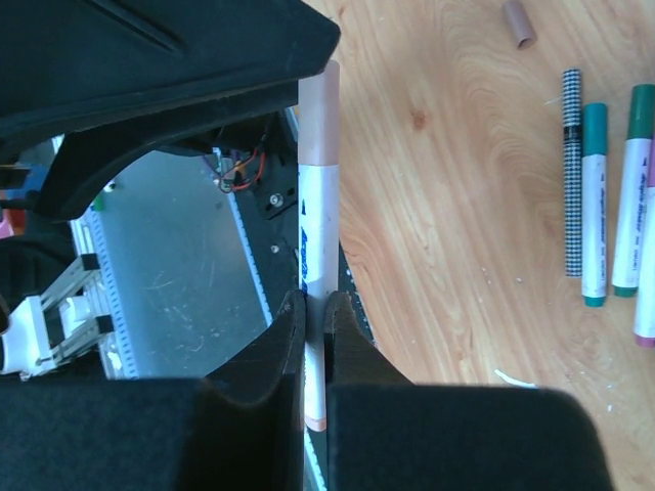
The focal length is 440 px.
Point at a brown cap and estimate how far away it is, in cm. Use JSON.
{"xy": [520, 30], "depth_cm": 28.9}
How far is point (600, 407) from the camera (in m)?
0.278
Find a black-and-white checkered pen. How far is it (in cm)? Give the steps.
Position in the image: (571, 74)
Edge pixels: (572, 69), (572, 276)
Apparent span = 276 - 69 = 207 px
Real span ≈ 12.9 cm
Distance = focal length * real span / apparent span = 440 * 12.9 / 207 = 27.4 cm
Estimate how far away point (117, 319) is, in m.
0.711
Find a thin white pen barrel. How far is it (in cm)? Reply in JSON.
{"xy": [317, 87], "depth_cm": 12.5}
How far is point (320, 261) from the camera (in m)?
0.136
